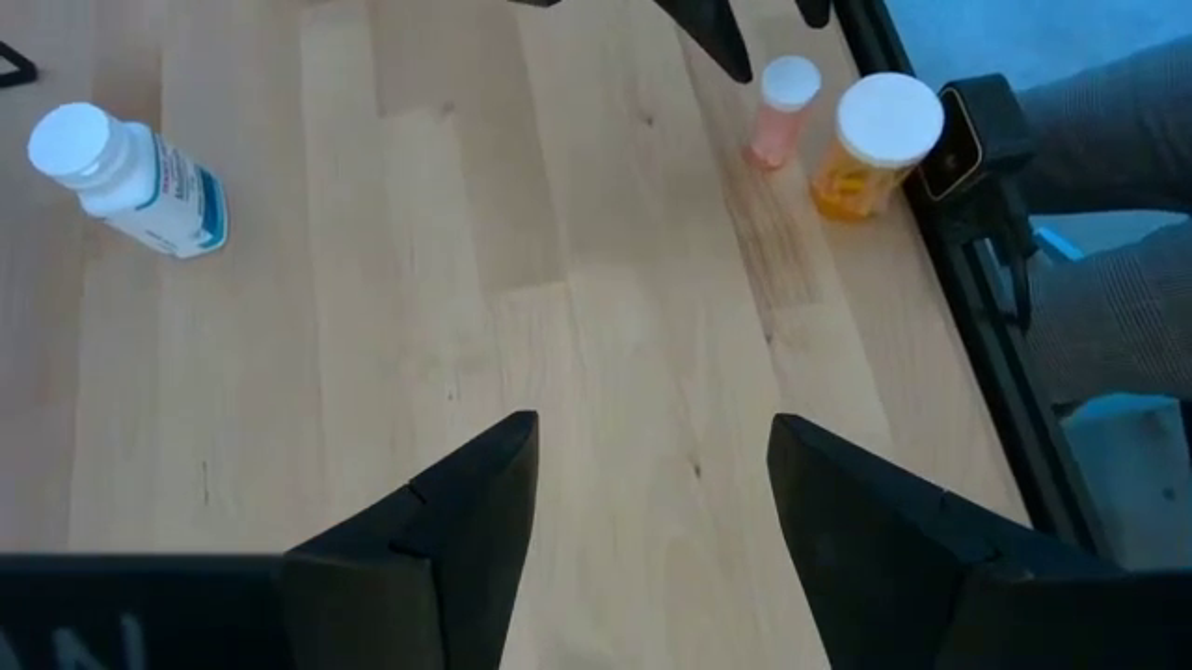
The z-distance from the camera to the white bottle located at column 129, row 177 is 11.5 in.
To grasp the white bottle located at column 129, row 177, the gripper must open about 2.0 in.
